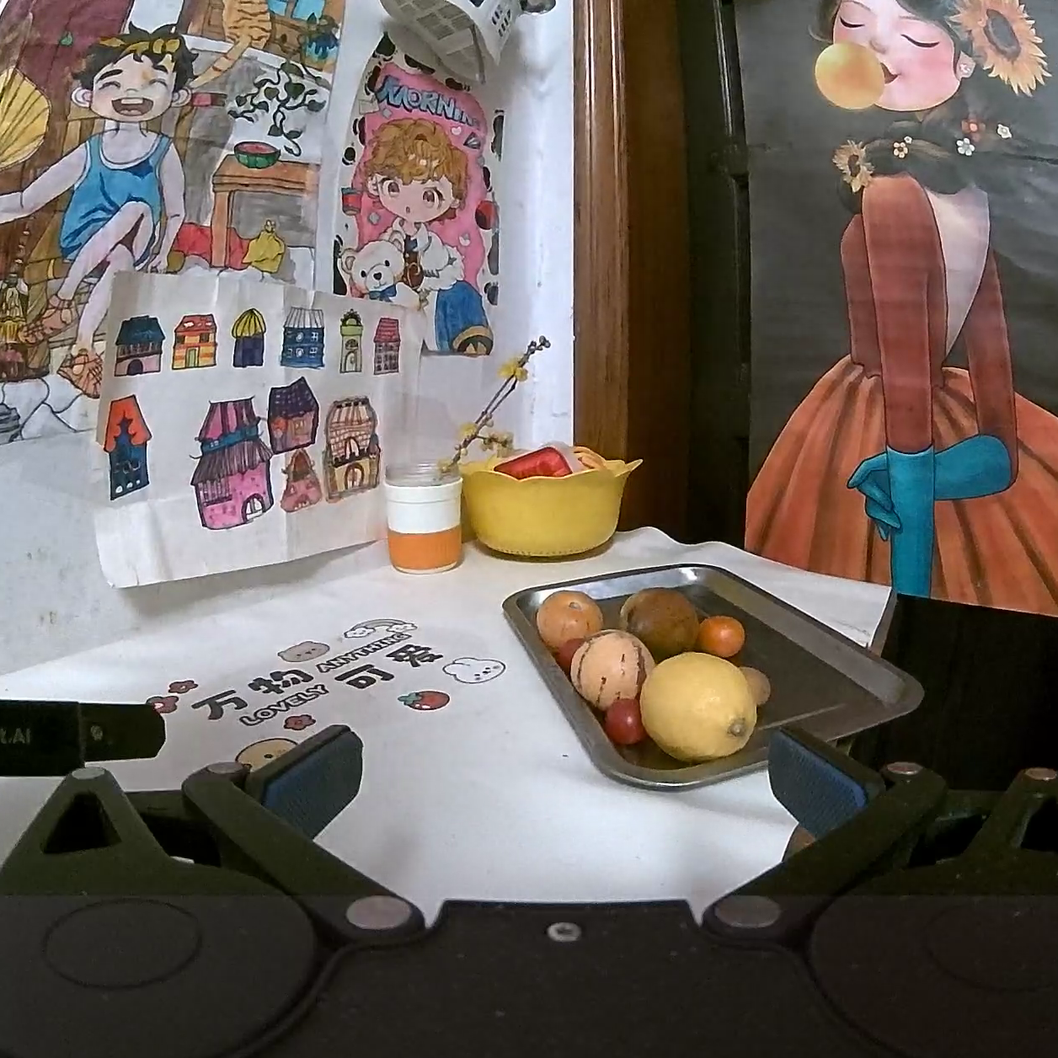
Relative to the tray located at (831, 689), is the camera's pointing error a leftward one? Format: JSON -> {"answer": "yes"}
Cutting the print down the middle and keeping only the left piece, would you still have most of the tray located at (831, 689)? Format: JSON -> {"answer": "no"}
